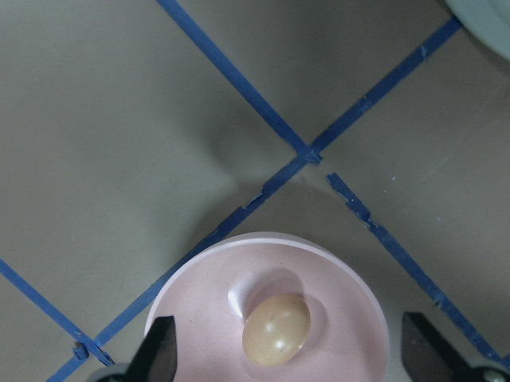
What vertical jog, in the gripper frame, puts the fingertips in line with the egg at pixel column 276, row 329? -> 3.6 centimeters down.
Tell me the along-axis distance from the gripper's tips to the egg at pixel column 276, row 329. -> Roughly 6.6 centimeters.
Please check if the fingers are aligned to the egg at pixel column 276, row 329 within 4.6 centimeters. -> Yes.
